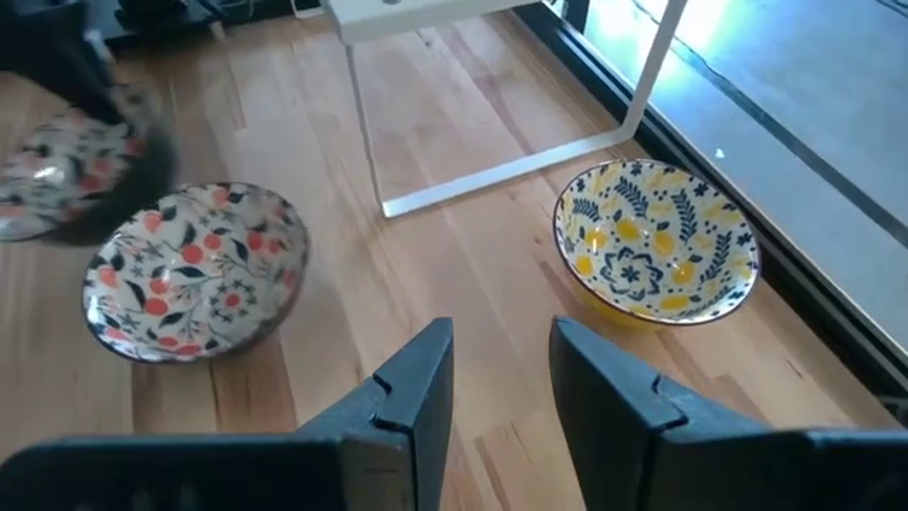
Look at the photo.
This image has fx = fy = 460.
Suppose the picture is shown in a mirror. Does the yellow-patterned bowl at [656, 256] then appear on the left?
Yes
Would the red-patterned bowl at [192, 270] be on the left or right hand side of a person looking over the camera's shoulder?
Left
